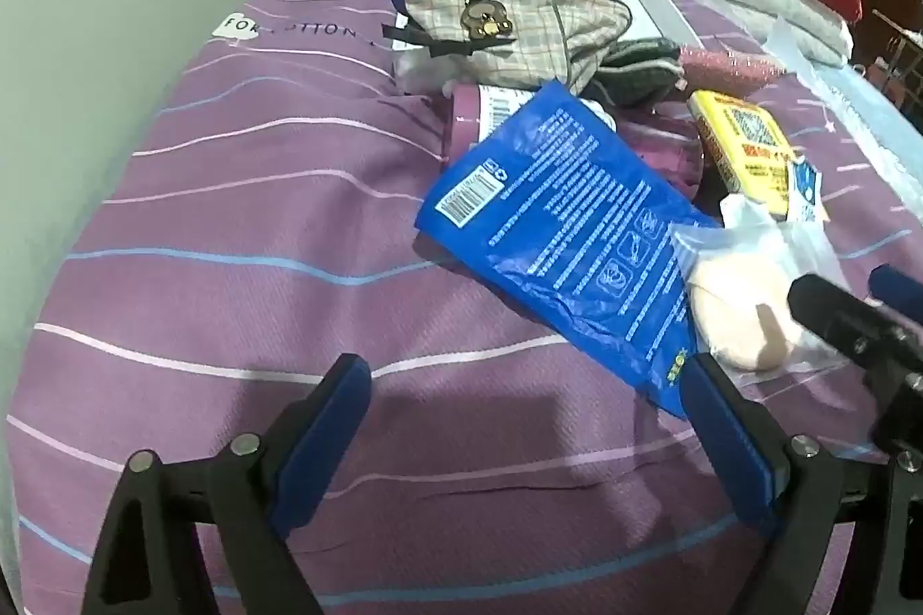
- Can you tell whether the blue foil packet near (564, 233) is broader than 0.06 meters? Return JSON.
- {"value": true}
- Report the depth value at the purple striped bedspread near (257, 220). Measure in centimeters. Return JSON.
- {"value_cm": 14.8}
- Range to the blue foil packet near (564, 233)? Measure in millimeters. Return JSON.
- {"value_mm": 157}
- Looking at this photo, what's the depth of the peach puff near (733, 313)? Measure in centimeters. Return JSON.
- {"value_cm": 14.7}
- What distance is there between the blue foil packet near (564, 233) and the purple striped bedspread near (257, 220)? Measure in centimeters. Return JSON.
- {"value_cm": 12.7}
